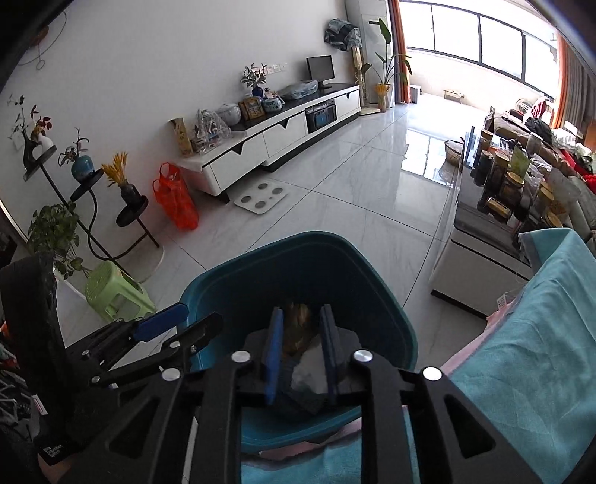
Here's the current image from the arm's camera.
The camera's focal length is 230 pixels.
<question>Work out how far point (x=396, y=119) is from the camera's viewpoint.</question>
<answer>220.4cm</answer>
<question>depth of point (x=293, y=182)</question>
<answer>153.3cm</answer>
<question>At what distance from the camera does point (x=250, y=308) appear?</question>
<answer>28.0cm</answer>
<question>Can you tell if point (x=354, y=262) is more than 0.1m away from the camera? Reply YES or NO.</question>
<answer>YES</answer>
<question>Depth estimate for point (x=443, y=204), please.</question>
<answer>121.9cm</answer>
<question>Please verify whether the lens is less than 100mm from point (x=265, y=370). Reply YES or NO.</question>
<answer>YES</answer>
